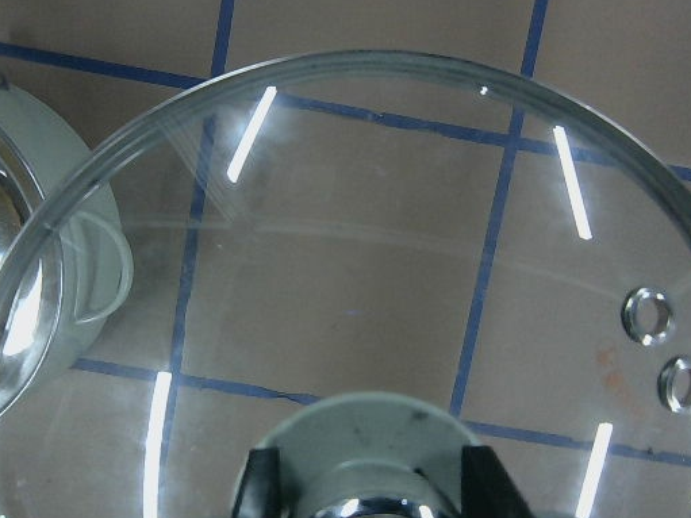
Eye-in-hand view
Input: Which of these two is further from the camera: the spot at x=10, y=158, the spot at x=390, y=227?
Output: the spot at x=390, y=227
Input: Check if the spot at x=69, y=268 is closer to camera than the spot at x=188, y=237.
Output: yep
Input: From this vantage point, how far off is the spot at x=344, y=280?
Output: approx. 51.4 centimetres
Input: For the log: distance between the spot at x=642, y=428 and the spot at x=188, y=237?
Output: approx. 38.8 centimetres
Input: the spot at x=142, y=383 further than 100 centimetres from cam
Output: nope
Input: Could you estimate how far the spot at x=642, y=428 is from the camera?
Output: approx. 50.5 centimetres
